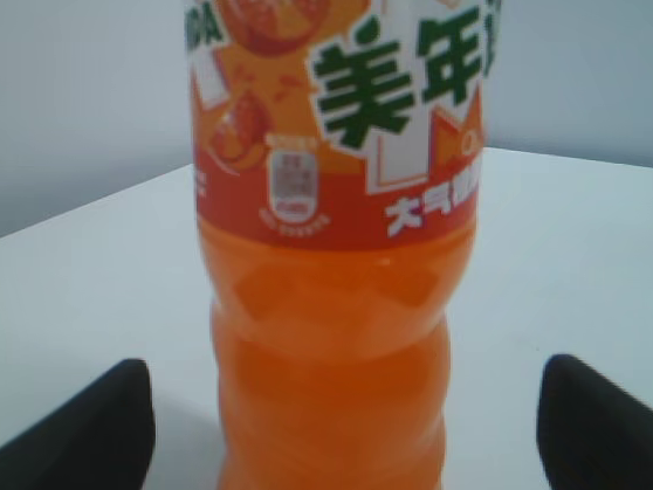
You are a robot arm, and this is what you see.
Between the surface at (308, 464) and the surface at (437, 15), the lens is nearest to the surface at (437, 15).
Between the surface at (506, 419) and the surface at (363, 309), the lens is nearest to the surface at (363, 309).
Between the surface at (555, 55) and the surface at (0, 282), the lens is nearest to the surface at (0, 282).
